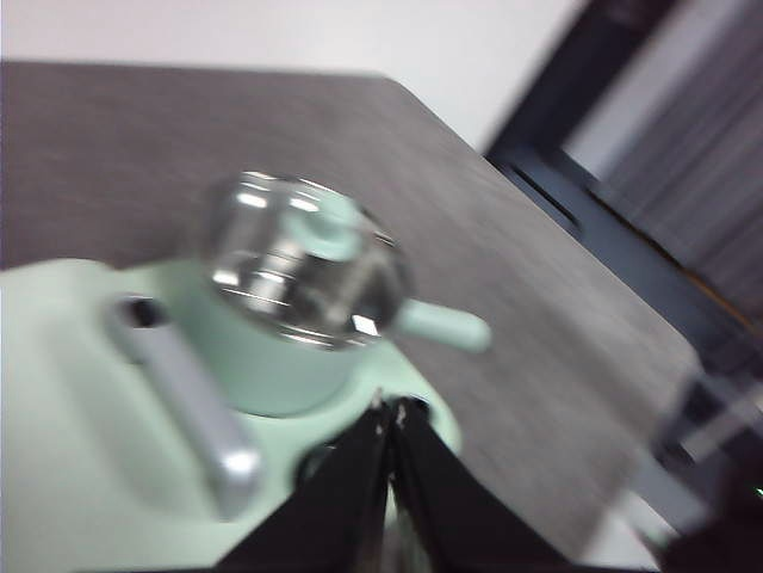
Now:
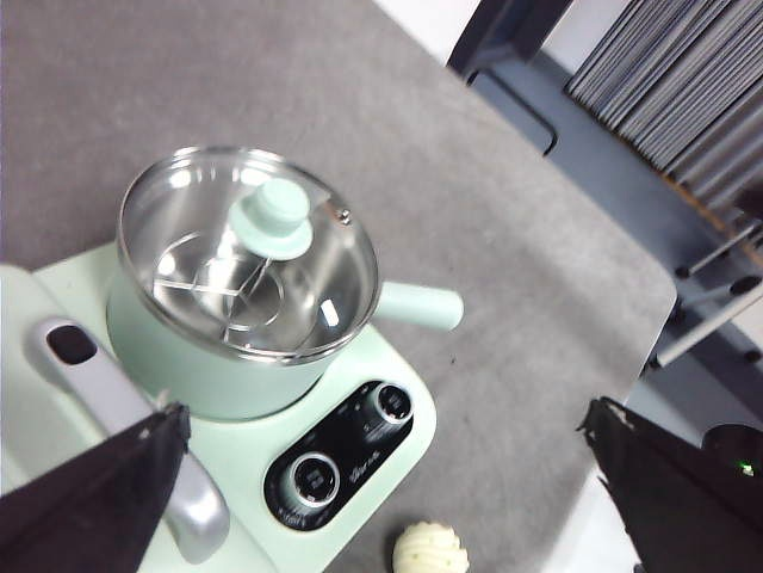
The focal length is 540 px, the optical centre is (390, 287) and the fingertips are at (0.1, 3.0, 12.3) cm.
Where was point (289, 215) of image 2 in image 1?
[345, 222]
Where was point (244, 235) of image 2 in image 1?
[299, 240]
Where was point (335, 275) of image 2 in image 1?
[370, 289]
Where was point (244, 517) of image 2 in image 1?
[272, 494]
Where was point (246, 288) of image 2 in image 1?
[291, 301]
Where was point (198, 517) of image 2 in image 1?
[236, 467]
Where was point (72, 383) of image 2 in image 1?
[143, 349]
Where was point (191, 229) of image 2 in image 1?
[248, 247]
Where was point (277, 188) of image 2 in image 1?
[333, 202]
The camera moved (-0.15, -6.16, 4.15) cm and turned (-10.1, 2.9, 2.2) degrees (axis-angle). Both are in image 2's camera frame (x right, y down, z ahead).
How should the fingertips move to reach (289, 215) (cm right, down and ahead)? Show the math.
Same point in image 1: (345, 222)
Lens distortion: small
Without the rotation = (345, 222) rotated by (10.1, -2.9, -2.2) degrees = (311, 124)
Parallax in y = 124 - 215 = -91 px
Pixels from centre = 124 - 287 = -163 px
Depth = (focal length * move down - pixels from centre * move ahead) / parallax = (540 * (-6.16) - (-163) * 4.15) / (-91) = (-3326.4 - (-676.45)) / (-91) = -2649.95 / (-91) = 29.1 cm
Right of the camera = (x - centre x) * depth / focal length = (289 - 390) * 29.1 / 540 = -5.4 cm
Down from the camera = (y - centre y) * depth / focal length = (215 - 287) * 29.1 / 540 = -3.9 cm
Offset = (right, down, depth) - fingertips = (-5.4, -3.9, 29.1) - (0.1, 3.0, 12.3) = (-5.5, -6.9, 16.8) cm
If I closed now, would that point be between the fingertips? no
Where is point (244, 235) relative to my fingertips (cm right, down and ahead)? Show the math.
Same point in image 1: (299, 240)
Lens distortion: small
Without the rotation = (299, 240) rotated by (10.1, -2.9, -2.2) degrees = (264, 145)
Parallax in y = 145 - 235 = -90 px
Pixels from centre = 145 - 287 = -142 px
Depth = (focal length * move down - pixels from centre * move ahead) / parallax = (540 * (-6.16) - (-142) * 4.15) / (-90) = (-3326.4 - (-589.3)) / (-90) = -2737.1 / (-90) = 30.4 cm
Right of the camera = (x - centre x) * depth / focal length = (244 - 390) * 30.4 / 540 = -8.2 cm
Down from the camera = (y - centre y) * depth / focal length = (235 - 287) * 30.4 / 540 = -2.9 cm
Offset = (right, down, depth) - fingertips = (-8.2, -2.9, 30.4) - (0.1, 3.0, 12.3) = (-8.3, -5.9, 18.1) cm
If I closed now, would that point be between the fingertips? no
